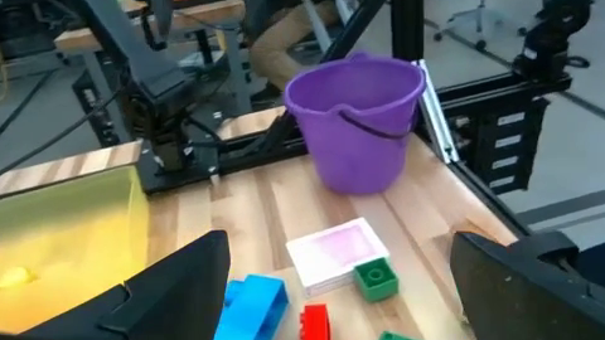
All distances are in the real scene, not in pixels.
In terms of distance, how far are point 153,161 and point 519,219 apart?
516mm

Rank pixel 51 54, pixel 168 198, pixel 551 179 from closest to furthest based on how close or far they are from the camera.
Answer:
pixel 168 198, pixel 551 179, pixel 51 54

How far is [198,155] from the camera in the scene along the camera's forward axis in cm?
61.8

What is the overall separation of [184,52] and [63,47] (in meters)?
1.792

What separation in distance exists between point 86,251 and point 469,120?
0.596 meters

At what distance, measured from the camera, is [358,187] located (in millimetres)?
508

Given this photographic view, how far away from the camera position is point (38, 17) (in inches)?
171.76

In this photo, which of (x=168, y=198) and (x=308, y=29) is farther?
(x=308, y=29)

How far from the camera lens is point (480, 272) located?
90mm

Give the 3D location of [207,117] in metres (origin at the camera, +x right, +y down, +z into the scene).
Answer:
(-0.169, -0.093, 0.730)

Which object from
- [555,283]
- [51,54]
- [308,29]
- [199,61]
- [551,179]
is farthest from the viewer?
[51,54]

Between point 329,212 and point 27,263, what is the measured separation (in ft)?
1.276

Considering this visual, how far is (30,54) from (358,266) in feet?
17.135

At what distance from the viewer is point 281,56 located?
245.7 centimetres

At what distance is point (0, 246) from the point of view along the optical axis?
0.550 metres

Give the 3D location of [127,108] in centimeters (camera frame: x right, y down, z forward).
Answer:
(-23.2, -8.1, 54.6)

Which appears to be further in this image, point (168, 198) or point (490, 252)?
point (168, 198)

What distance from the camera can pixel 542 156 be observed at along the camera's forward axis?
190.8 cm

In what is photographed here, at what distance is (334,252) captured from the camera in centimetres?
42.2

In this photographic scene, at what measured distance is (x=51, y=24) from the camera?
174.47 inches

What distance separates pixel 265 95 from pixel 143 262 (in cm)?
236.9

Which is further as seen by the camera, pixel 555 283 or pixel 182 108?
pixel 182 108

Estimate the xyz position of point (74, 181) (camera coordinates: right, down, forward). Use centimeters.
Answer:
(-30.8, 1.6, 55.3)
